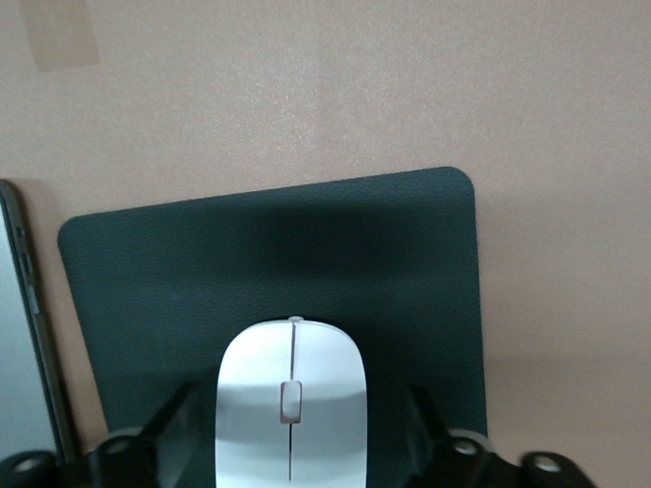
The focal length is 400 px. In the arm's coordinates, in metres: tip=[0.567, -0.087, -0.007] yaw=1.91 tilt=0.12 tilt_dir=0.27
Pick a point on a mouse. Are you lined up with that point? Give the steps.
Mouse: pixel (290, 412)
Where the gripper would land: (303, 397)
Offset right in the picture ≈ -0.003 m
Offset up in the picture ≈ 0.005 m (as if seen from straight overhead; perspective puts the point's pixel below the landing spot)
Picture right, in the arm's axes = (cos(yaw), sin(yaw)) = (cos(1.91), sin(1.91)) = (-0.333, 0.943)
Picture up, in the arm's axes = (-sin(yaw), cos(yaw)) = (-0.943, -0.333)
Move = offset right · picture right + offset up · picture up = -0.003 · (-0.333, 0.943) + 0.005 · (-0.943, -0.333) = (-0.004, -0.004) m
Goal = tip + move = (0.567, -0.087) + (-0.004, -0.004) = (0.563, -0.091) m
Length of the move = √((-0.004)² + (-0.004)²) = 0.006 m
Lined up (within 0.02 m)? 0.006 < 0.02, so yes
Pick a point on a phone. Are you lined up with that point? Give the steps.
Phone: pixel (35, 412)
Where the gripper would land: (303, 397)
Offset right in the picture ≈ -0.107 m
Offset up in the picture ≈ 0.001 m
Picture right, in the arm's axes = (cos(yaw), sin(yaw)) = (cos(1.91), sin(1.91)) = (-0.333, 0.943)
Picture up, in the arm's axes = (-sin(yaw), cos(yaw)) = (-0.943, -0.333)
Move = offset right · picture right + offset up · picture up = -0.107 · (-0.333, 0.943) + 0.001 · (-0.943, -0.333) = (0.035, -0.101) m
Goal = tip + move = (0.567, -0.087) + (0.035, -0.101) = (0.602, -0.188) m
Length of the move = √(0.035² + (-0.101)²) = 0.107 m
Lined up (within 0.02 m)? 0.107 ≥ 0.02, so no
